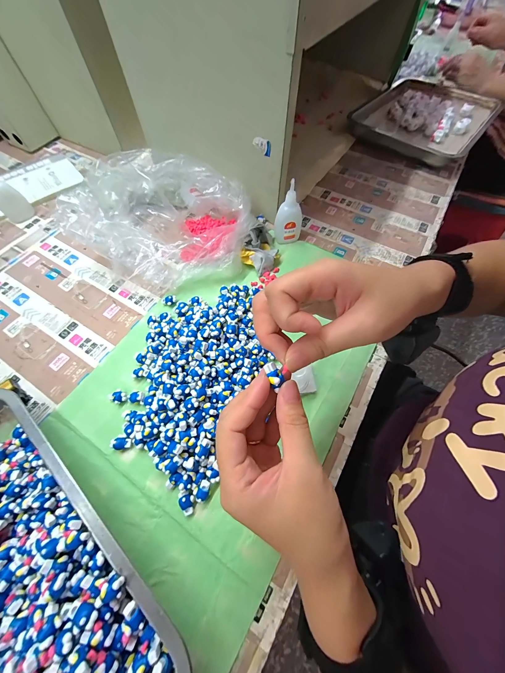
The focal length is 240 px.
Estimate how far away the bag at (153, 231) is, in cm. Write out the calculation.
Edges: (86, 171), (239, 262)
True span ≈ 28.0 cm
Span in the image = sqrt((239 - 86)^2 + (262 - 171)^2) = 178 px
Depth = focal length * true span / span in the image = 240 * 28.0 / 178 = 37.8 cm
